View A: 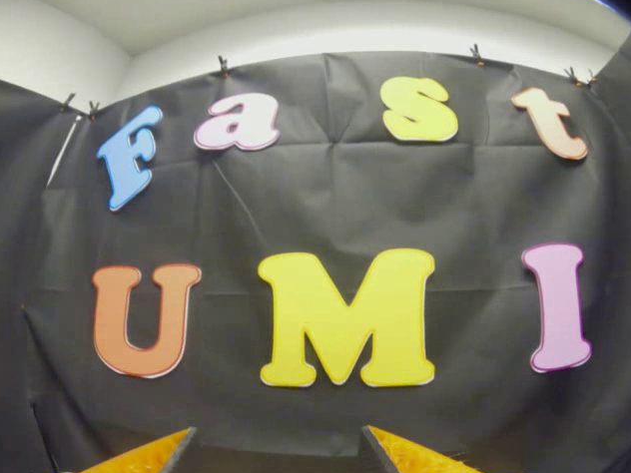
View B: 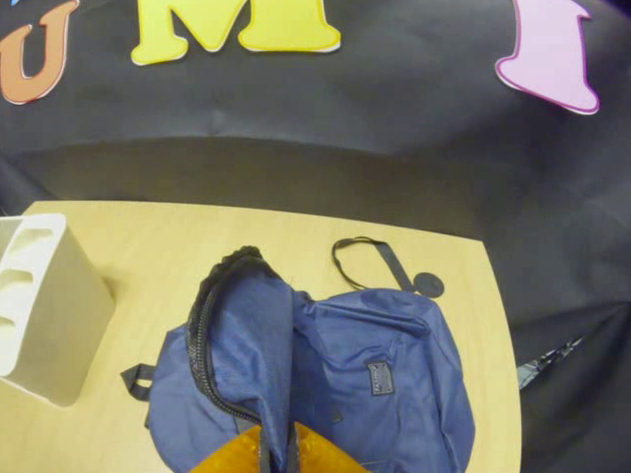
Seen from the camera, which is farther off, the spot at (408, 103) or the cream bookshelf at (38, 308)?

Of the pair the spot at (408, 103) and the cream bookshelf at (38, 308), the one farther out is the spot at (408, 103).

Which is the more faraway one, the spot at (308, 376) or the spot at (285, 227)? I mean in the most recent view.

Ranking the spot at (308, 376) and the spot at (285, 227) by depth, the farther comes out as the spot at (285, 227).

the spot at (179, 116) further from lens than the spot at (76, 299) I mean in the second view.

Yes.

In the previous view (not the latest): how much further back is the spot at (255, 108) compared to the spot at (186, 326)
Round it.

How much farther the spot at (255, 108) is than the spot at (186, 326) from the camera: 0.17 m.

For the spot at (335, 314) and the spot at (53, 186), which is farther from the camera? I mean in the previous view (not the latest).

Checking the spot at (335, 314) against the spot at (53, 186), the farther from the camera turns out to be the spot at (53, 186).

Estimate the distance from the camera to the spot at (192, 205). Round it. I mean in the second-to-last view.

The distance from the camera to the spot at (192, 205) is 0.71 m.

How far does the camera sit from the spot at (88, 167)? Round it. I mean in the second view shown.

The spot at (88, 167) lies at roughly 0.57 m from the camera.

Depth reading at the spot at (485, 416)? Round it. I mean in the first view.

The image puts the spot at (485, 416) at a depth of 0.47 m.

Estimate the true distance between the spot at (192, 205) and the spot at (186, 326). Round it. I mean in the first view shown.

Measured point to point, the spot at (192, 205) and the spot at (186, 326) are 0.32 m apart.

